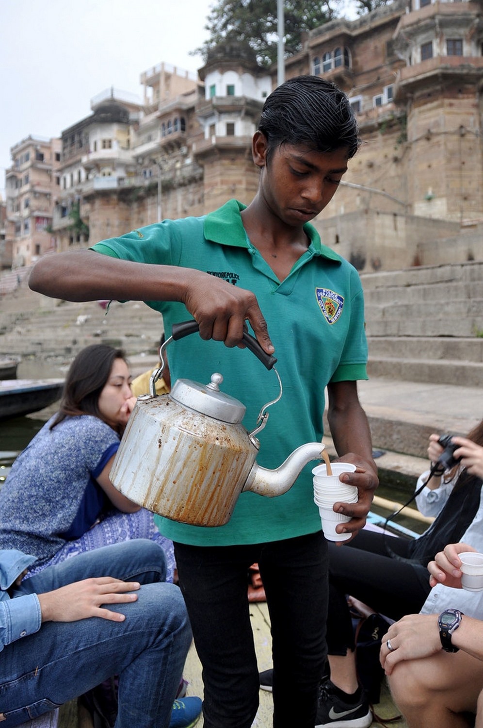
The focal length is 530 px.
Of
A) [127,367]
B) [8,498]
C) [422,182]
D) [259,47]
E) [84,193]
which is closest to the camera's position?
[8,498]

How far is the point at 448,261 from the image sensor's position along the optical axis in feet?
50.0

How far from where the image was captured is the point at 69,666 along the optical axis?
158 cm

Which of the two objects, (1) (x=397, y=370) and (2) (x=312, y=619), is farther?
(1) (x=397, y=370)

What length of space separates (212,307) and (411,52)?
2810cm

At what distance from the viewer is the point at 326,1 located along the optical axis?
102 feet

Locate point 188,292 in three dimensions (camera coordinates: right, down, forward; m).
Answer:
(-0.11, -0.14, 1.06)

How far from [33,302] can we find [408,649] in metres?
33.6

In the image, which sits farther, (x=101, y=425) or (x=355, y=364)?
(x=101, y=425)

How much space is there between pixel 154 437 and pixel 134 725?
1112 mm

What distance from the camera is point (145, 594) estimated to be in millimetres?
1728

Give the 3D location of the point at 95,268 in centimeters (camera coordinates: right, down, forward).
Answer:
(-30, -20, 108)

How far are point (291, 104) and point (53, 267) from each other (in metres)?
0.70

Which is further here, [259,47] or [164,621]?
[259,47]

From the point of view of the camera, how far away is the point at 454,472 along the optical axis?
7.85ft

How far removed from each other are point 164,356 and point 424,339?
770 cm

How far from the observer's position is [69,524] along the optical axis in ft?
7.51

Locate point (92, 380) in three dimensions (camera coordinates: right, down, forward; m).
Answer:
(-0.77, 0.09, 2.71)

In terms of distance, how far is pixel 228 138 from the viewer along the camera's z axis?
3231 centimetres

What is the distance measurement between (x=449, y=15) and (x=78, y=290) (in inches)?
1089

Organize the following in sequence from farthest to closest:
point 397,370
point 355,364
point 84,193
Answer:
point 84,193
point 397,370
point 355,364

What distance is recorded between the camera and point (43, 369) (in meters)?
13.3

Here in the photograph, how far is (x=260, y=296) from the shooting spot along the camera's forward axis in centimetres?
134
